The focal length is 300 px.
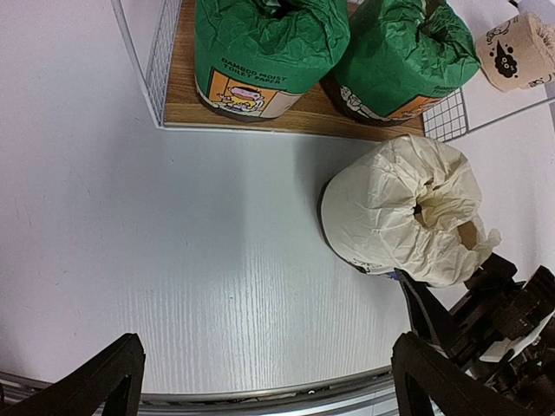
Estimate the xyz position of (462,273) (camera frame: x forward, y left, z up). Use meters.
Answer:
(0.184, -0.144, -0.052)

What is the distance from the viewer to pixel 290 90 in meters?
0.197

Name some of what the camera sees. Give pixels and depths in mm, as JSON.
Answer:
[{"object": "cream-white wrapped paper towel roll", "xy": [395, 212], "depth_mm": 182}]

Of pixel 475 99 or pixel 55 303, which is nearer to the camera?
pixel 55 303

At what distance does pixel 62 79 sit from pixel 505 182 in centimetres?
61.2

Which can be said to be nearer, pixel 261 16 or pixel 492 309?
pixel 261 16

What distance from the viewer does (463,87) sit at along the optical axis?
1.168ft

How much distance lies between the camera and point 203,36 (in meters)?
0.164

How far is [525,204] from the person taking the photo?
37.6 cm

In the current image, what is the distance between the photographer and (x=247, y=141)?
0.912ft

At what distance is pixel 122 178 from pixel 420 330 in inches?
11.89

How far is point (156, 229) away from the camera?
0.836 feet

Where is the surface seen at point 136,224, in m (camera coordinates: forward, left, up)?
(0.251, 0.121, -0.019)

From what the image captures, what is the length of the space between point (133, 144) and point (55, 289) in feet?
0.533

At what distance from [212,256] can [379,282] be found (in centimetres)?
18.0

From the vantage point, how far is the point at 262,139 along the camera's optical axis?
0.923 ft

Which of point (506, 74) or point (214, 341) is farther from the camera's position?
point (506, 74)

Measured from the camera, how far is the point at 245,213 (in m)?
0.273
